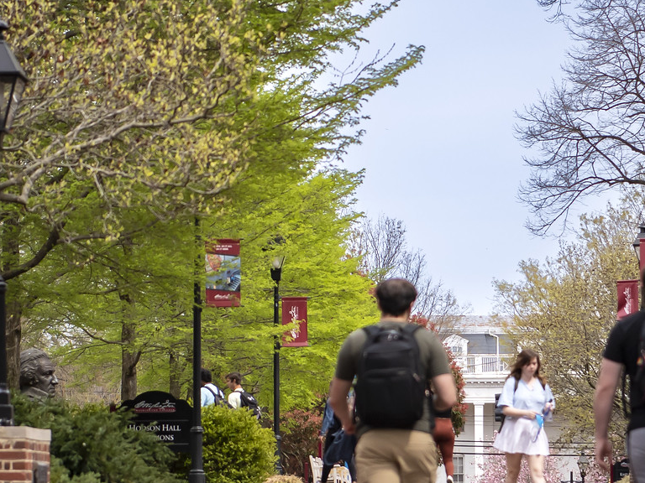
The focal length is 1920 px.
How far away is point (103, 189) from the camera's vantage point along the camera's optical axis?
20.4 meters

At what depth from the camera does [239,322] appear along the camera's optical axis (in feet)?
110

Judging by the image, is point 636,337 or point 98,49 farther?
point 98,49

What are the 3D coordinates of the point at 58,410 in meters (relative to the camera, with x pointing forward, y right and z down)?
(18.29, -2.52, 1.61)

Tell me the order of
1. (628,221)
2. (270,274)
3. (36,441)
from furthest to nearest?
(628,221)
(270,274)
(36,441)

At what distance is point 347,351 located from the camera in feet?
34.5

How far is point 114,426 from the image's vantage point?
18526 millimetres

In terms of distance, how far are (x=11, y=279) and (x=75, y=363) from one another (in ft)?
52.1

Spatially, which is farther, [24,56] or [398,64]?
[398,64]

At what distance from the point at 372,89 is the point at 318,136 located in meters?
1.02

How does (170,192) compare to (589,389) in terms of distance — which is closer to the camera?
(170,192)

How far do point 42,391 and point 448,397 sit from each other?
13.4 meters

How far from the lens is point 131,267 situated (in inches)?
998

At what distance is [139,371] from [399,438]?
3048 cm

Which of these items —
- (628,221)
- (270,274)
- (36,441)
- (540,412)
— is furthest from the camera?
(628,221)

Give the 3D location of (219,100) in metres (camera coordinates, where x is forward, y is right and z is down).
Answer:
(21.13, -1.12, -1.54)

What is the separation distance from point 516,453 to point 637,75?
1735 centimetres

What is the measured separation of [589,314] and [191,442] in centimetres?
3988

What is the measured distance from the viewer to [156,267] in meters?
25.7

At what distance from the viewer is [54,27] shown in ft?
68.3

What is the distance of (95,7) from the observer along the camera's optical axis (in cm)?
2245

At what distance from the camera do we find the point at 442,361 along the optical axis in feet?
34.2

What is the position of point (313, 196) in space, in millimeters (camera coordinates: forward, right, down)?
(33624, -152, -780)
